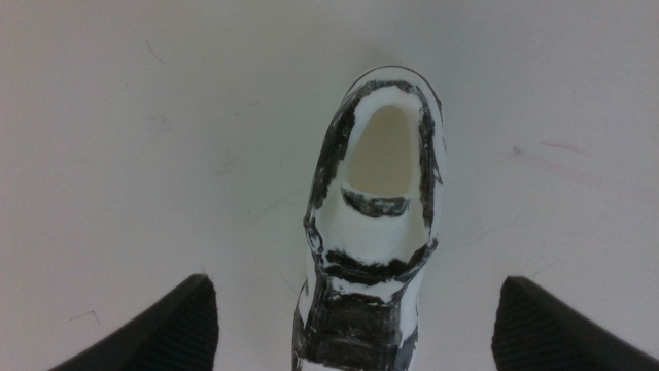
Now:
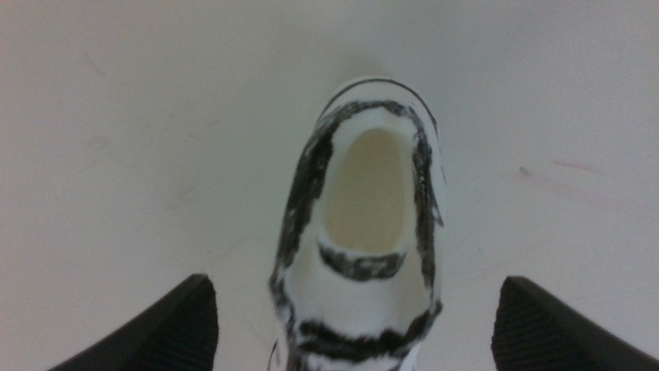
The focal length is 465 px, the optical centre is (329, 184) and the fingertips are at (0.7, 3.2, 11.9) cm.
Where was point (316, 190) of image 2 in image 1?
[341, 153]
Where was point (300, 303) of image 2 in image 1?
[326, 237]
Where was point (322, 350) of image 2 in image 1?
[343, 275]
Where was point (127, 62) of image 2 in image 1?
[183, 51]
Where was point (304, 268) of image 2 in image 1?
[332, 213]
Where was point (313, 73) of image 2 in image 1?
[338, 63]
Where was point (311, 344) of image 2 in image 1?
[335, 268]
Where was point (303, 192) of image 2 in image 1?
[330, 154]
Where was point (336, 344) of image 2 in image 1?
[354, 270]
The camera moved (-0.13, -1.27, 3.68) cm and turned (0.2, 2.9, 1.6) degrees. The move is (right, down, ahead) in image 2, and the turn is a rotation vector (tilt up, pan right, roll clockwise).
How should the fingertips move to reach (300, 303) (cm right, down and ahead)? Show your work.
In image 1: (326, 237)
Lens distortion: small
With the camera's turn undone = (326, 237) rotated by (-0.2, -2.9, -1.6) degrees = (304, 239)
Disparity in y = 239 − 303 = -64 px
Pixels from centre = 239 − 184 = 55 px
Depth = (focal length × move down − pixels from centre × move ahead) ÷ disparity = (465 × (-1.27) − 55 × 3.68) ÷ (-64) = (-590.55 − 202.4) ÷ (-64) = -792.95 ÷ (-64) = 12.4 cm
Right of the camera = (x − centre x) × depth ÷ focal length = (300 − 329) × 12.4 ÷ 465 = -0.8 cm
Down from the camera = (y − centre y) × depth ÷ focal length = (303 − 184) × 12.4 ÷ 465 = 3.2 cm
Offset = (right, down, depth) − fingertips = (-0.8, 3.2, 12.4) − (0.7, 3.2, 11.9) = (-1.5, 0.0, 0.5) cm
If I closed now, would that point be between the fingertips? maybe
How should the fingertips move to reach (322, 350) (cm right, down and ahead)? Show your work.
In image 1: (343, 275)
Lens distortion: small
With the camera's turn undone = (343, 275) rotated by (-0.2, -2.9, -1.6) degrees = (322, 277)
Disparity in y = 277 − 350 = -73 px
Pixels from centre = 277 − 184 = 93 px
Depth = (focal length × move down − pixels from centre × move ahead) ÷ disparity = (465 × (-1.27) − 93 × 3.68) ÷ (-73) = (-590.55 − 342.24) ÷ (-73) = -932.79 ÷ (-73) = 12.8 cm
Right of the camera = (x − centre x) × depth ÷ focal length = (322 − 329) × 12.8 ÷ 465 = -0.2 cm
Down from the camera = (y − centre y) × depth ÷ focal length = (350 − 184) × 12.8 ÷ 465 = 4.6 cm
Offset = (right, down, depth) − fingertips = (-0.2, 4.6, 12.8) − (0.7, 3.2, 11.9) = (-0.9, 1.4, 0.9) cm
If I closed now, would that point be between the fingertips? maybe
